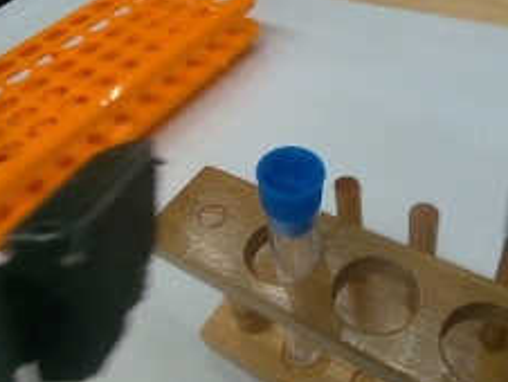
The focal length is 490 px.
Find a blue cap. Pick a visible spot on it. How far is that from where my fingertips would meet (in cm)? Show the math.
Where the fingertips would meet: pixel (323, 171), depth ≈ 11.2 cm
Blue cap: pixel (291, 171), depth ≈ 11.7 cm
Forward = object depth − fingertip depth = 11.7 − 11.2 = 0.5 cm
Right of the fingertips ≈ -0.7 cm
Down from the fingertips ≈ 0.0 cm
Straight-line distance = √(forward² + right² + down²) = √(0.5² + (-0.7)² + 0.0²) = 0.9 cm
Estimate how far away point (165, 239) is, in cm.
15.3
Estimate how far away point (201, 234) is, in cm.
15.2
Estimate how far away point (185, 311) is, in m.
0.23
